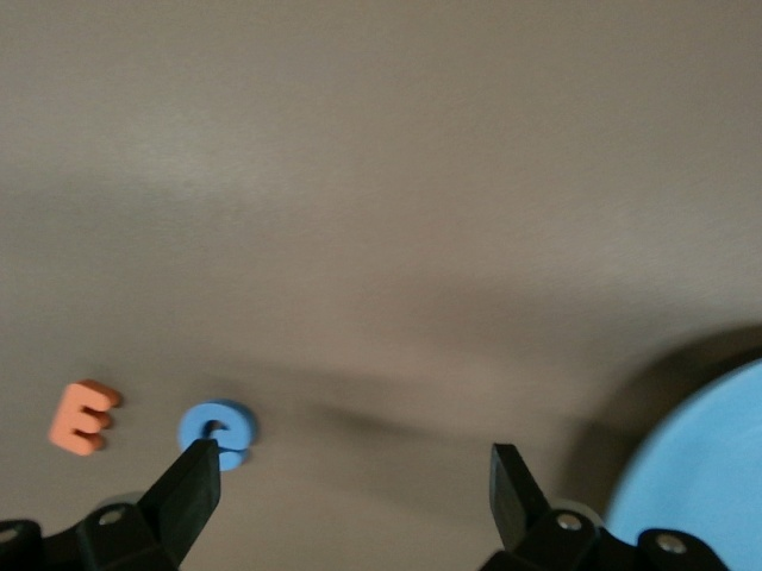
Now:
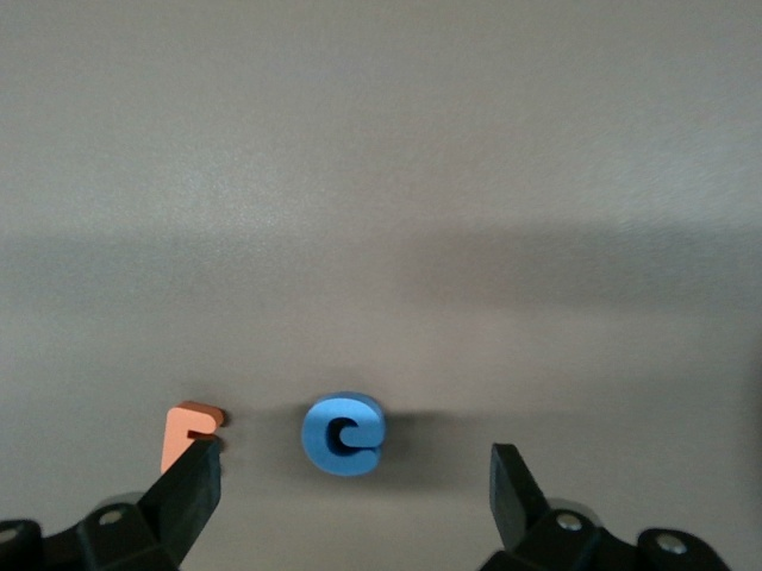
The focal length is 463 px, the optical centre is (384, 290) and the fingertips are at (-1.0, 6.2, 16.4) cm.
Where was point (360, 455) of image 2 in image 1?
[226, 455]
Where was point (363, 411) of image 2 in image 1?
[236, 419]
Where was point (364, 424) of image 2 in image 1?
[234, 430]
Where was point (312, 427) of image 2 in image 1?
[189, 423]
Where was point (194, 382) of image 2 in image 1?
[99, 362]
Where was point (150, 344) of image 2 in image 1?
[66, 322]
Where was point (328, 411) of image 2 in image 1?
[205, 412]
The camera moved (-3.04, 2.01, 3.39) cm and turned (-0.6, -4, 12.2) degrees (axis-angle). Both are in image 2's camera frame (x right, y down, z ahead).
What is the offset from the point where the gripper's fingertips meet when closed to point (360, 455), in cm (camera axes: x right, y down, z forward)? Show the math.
Same point in image 1: (226, 455)
Lens distortion: small
Without the rotation = (226, 455) rotated by (0.6, 4, -12.2) degrees = (298, 472)
Shift in x = 298 - 360 = -62 px
Pixels from centre = 298 - 384 = -86 px
Depth = (focal length × move right - pixels from centre × move ahead) / shift = (463 × (-3.04) - (-86) × 3.39) / (-62) = (-1407.52 - (-291.54)) / (-62) = -1115.98 / (-62) = 18.0 cm
Right of the camera = (x - centre x) × depth / focal length = (360 - 384) × 18.0 / 463 = -0.9 cm
Down from the camera = (y - centre y) × depth / focal length = (455 - 290) × 18.0 / 463 = 6.4 cm
From the fingertips = (right, down, depth) - fingertips = (-0.9, 6.4, 18.0) - (-1.0, 6.2, 16.4) = (0.1, 0.2, 1.6) cm
Between the fingers? no
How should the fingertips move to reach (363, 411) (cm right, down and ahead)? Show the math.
Same point in image 1: (236, 419)
Lens distortion: small
Without the rotation = (236, 419) rotated by (0.6, 4, -12.2) degrees = (300, 436)
Shift in x = 300 - 363 = -63 px
Pixels from centre = 300 - 384 = -84 px
Depth = (focal length × move right - pixels from centre × move ahead) / shift = (463 × (-3.04) - (-84) × 3.39) / (-63) = (-1407.52 - (-284.76)) / (-63) = -1122.76 / (-63) = 17.8 cm
Right of the camera = (x - centre x) × depth / focal length = (363 - 384) × 17.8 / 463 = -0.8 cm
Down from the camera = (y - centre y) × depth / focal length = (411 - 290) × 17.8 / 463 = 4.7 cm
From the fingertips = (right, down, depth) - fingertips = (-0.8, 4.7, 17.8) - (-1.0, 6.2, 16.4) = (0.2, -1.5, 1.4) cm
Between the fingers? no
